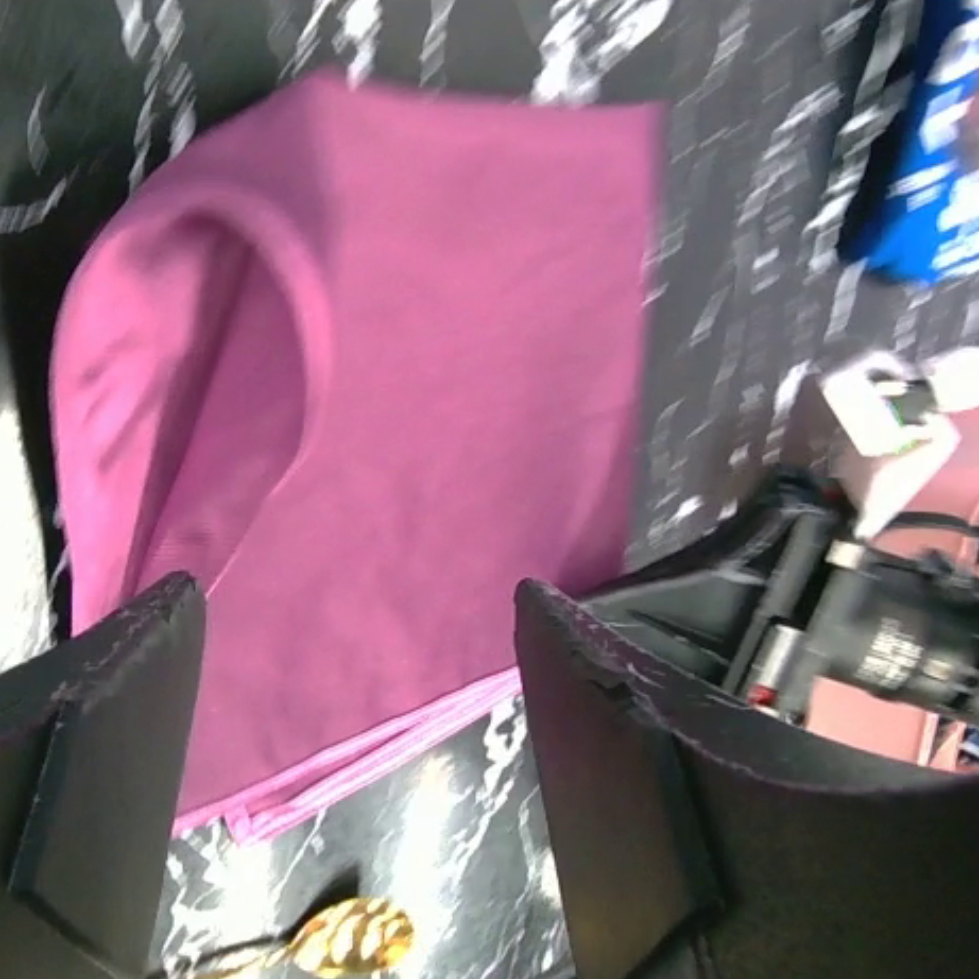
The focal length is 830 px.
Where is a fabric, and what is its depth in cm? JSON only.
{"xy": [359, 308], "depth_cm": 27.9}
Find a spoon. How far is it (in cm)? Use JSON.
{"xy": [355, 935], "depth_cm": 35.8}
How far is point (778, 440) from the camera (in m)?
0.474
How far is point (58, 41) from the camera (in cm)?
20.7
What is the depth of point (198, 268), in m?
0.235
